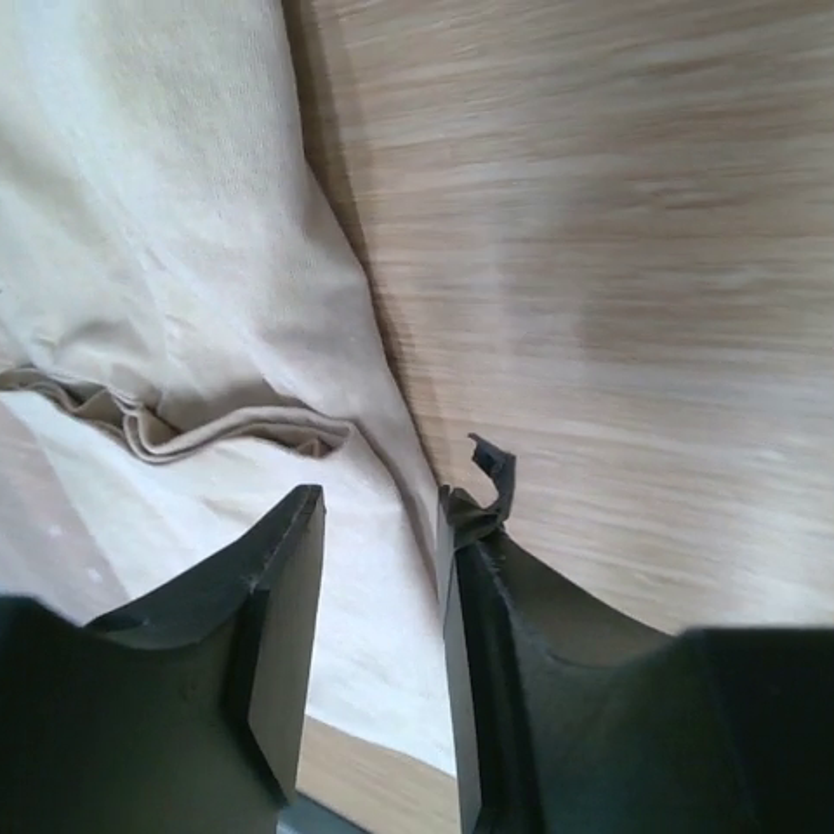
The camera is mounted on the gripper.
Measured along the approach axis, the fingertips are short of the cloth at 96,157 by 71mm.
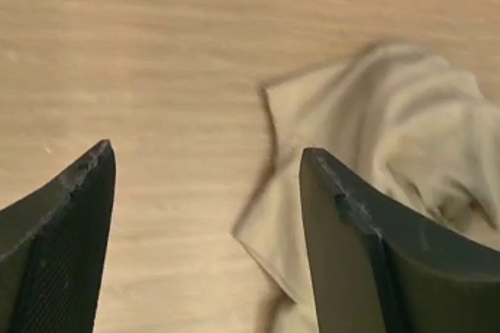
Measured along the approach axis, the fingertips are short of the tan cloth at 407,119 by 184mm.
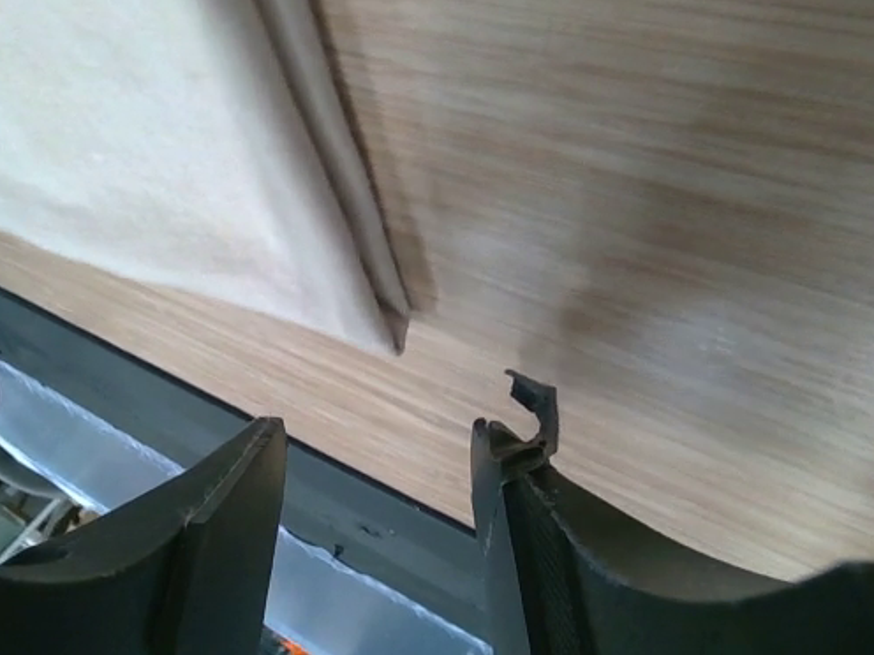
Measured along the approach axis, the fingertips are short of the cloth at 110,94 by 54mm.
